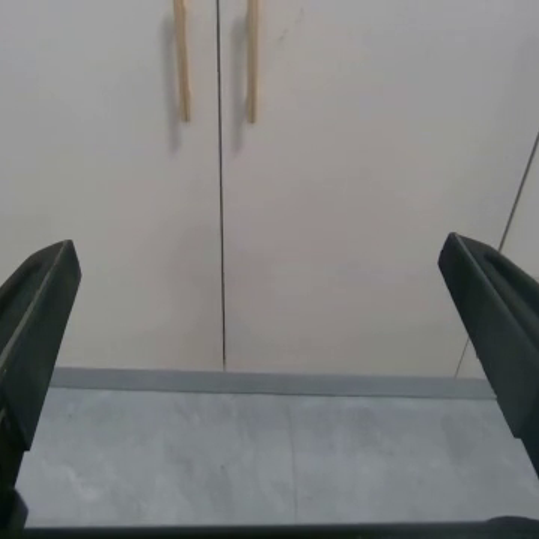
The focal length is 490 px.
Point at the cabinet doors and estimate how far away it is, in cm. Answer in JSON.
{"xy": [349, 195], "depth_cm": 68.8}
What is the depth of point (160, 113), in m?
0.627
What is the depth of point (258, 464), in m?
0.877
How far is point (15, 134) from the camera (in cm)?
64.5
